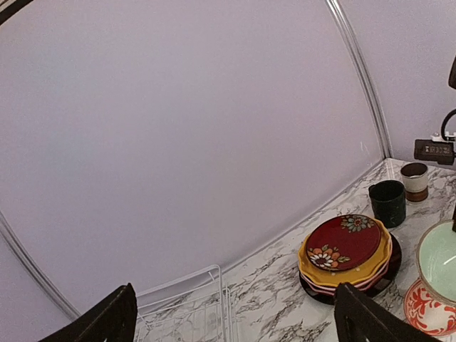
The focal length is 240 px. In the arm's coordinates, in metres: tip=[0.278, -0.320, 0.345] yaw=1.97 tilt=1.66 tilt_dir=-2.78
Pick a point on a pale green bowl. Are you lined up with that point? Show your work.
Pale green bowl: pixel (436, 251)
Spot straight below the gripper: below the image
Gap right in the image ≈ 0.199 m
Gap up in the image ≈ 0.104 m
Image right, in the arm's axes = (cos(yaw), sin(yaw)) = (cos(1.97), sin(1.97)) = (-0.389, 0.921)
Image up, in the arm's axes = (-sin(yaw), cos(yaw)) = (-0.921, -0.389)
Move = gap right * image right + gap up * image up = 0.199 * (-0.389, 0.921) + 0.104 * (-0.921, -0.389) = (-0.173, 0.143) m
New position = tip + move = (0.278, -0.320) + (-0.173, 0.143) = (0.105, -0.177) m
Length of the move = sqrt((-0.173)^2 + 0.143^2) = 0.224 m
Lined up (within 0.02 m)? 0.224 >= 0.02, so no
